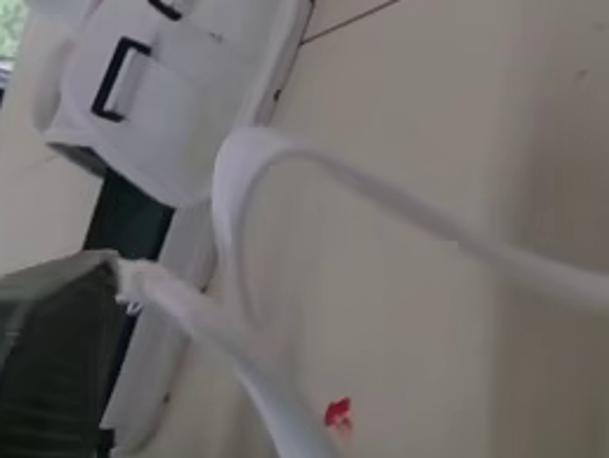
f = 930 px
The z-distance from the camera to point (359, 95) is 31 centimetres.
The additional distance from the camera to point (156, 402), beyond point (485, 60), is 11 centimetres.
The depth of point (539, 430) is 20 centimetres.
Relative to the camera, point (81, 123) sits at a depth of 36 centimetres.
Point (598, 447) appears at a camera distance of 19 centimetres.
